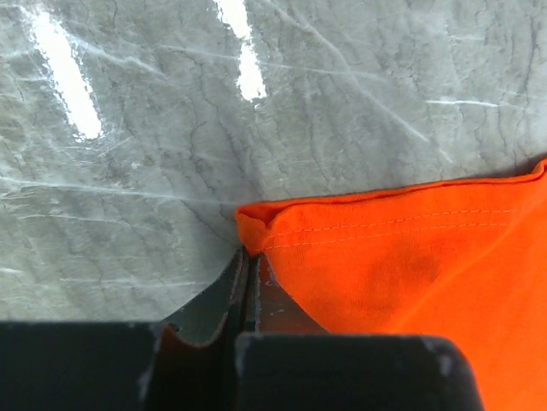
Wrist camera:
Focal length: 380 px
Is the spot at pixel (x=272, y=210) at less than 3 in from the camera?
no
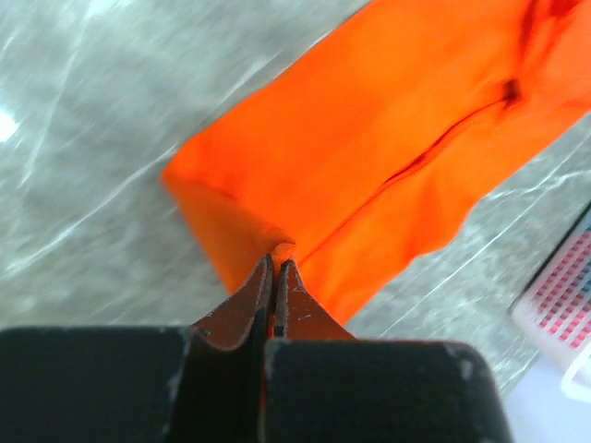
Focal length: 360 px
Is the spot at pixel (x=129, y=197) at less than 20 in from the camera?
yes
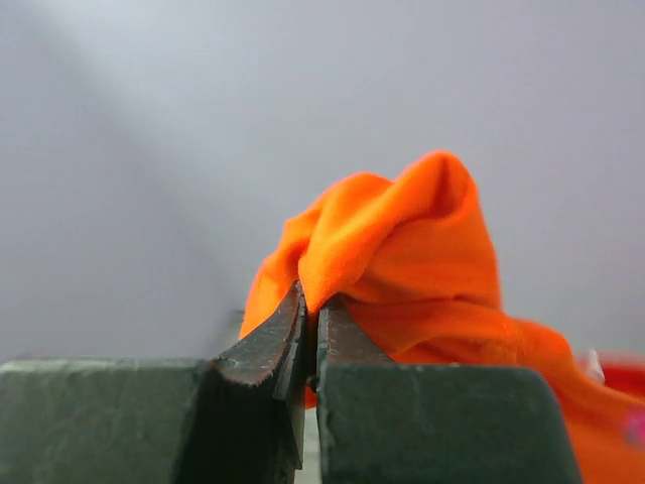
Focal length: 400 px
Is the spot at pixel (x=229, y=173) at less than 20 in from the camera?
no
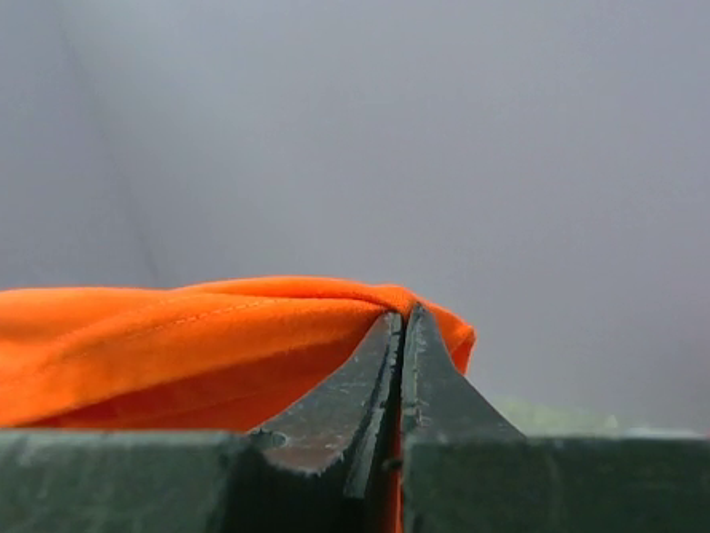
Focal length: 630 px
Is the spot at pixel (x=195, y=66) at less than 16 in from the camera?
no
